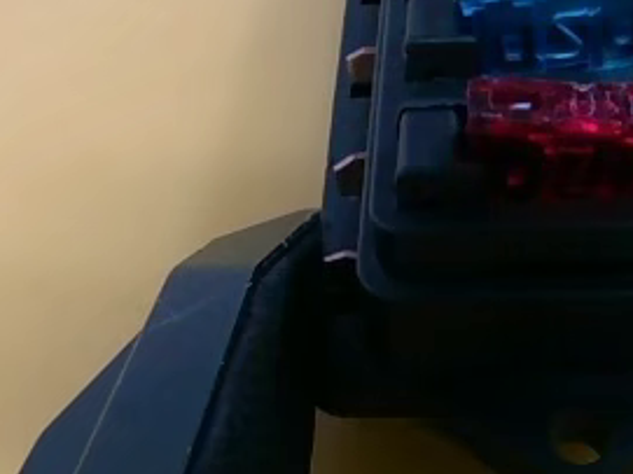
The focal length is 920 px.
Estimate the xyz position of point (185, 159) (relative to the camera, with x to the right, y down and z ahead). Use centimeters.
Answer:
(-1.8, -1.1, 12.9)

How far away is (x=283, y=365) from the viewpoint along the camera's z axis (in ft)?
0.259

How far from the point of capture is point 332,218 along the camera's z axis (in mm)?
92

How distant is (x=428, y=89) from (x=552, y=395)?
0.105ft

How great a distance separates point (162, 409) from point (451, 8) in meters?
0.052

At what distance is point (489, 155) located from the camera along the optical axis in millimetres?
76

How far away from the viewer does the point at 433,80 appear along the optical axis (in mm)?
92

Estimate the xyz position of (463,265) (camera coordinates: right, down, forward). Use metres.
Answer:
(0.012, 0.002, 0.077)

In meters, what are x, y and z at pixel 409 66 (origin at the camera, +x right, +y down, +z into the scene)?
(0.009, -0.017, 0.092)

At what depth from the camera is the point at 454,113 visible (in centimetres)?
8.3

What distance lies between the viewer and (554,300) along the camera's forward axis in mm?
75

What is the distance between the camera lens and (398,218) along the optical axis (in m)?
0.078

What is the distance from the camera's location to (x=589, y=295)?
0.074 meters

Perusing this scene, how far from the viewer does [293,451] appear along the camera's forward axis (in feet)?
0.269
